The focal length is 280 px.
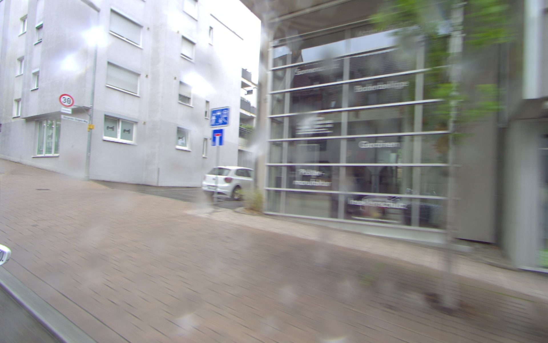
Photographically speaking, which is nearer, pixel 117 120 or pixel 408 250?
pixel 408 250

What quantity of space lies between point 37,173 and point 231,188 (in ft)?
34.9

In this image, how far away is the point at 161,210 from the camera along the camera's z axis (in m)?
8.27

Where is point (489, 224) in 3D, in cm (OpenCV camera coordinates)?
(500, 102, 658)

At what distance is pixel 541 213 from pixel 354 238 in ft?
11.2

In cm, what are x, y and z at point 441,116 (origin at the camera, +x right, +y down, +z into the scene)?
(205, -75, 348)

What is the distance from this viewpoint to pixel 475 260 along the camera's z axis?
5587 mm

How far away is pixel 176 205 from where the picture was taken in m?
9.28

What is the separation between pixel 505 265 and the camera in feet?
17.7

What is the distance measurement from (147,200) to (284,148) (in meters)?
5.08

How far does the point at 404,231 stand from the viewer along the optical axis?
674 cm

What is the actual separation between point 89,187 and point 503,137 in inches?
582

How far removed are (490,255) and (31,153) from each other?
23.1 m

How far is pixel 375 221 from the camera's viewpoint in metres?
7.21

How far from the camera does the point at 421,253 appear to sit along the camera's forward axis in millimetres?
5819

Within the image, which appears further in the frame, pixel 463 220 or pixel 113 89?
pixel 113 89

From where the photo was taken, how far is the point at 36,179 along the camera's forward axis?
478 inches

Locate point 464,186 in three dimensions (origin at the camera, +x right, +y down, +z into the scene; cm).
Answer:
(461, 16, 686)

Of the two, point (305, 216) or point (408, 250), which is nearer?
point (408, 250)

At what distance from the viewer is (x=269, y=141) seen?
8.69 m

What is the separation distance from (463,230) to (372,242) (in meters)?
2.46

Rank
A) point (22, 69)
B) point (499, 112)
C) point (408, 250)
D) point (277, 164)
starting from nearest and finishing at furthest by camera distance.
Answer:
point (499, 112), point (408, 250), point (277, 164), point (22, 69)

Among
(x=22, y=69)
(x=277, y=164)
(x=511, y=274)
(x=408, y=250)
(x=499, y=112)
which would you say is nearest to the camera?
(x=499, y=112)
